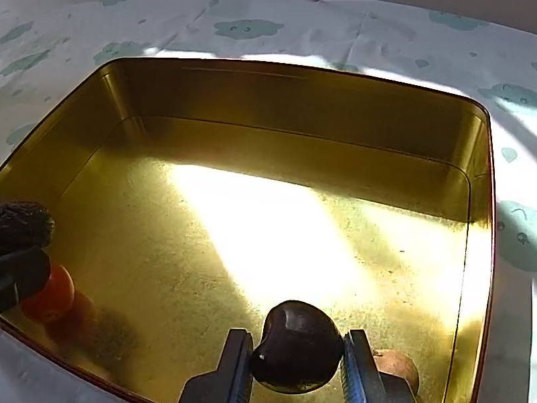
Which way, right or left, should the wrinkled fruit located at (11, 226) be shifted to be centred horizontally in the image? right
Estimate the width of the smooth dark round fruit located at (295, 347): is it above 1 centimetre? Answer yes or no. yes
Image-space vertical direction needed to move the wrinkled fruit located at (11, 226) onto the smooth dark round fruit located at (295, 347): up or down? down
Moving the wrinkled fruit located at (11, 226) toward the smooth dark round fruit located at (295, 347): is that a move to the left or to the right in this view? right
